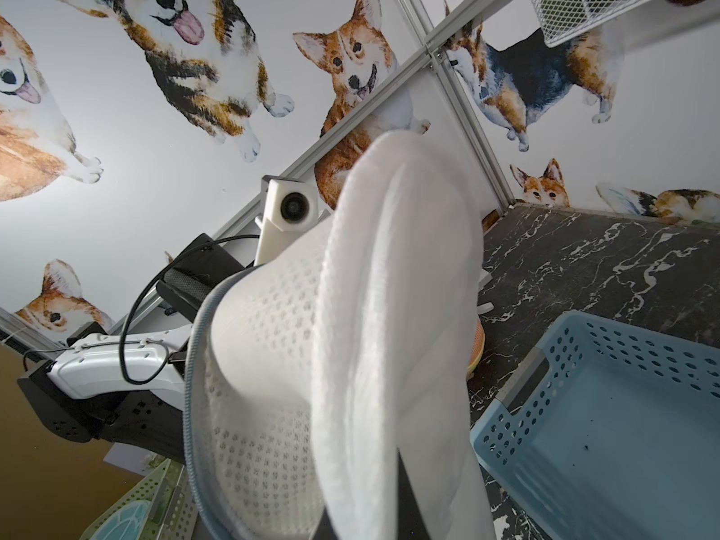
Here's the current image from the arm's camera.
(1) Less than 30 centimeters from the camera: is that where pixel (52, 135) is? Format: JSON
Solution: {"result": false}
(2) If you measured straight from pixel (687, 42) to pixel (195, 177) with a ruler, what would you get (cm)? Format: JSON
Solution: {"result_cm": 80.6}
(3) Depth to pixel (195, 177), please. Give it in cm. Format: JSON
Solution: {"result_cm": 65.9}
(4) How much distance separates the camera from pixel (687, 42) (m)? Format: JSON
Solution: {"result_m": 0.349}
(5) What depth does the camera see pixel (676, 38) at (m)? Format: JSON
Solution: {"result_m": 0.355}
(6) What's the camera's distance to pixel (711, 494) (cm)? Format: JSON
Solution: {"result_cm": 25.4}
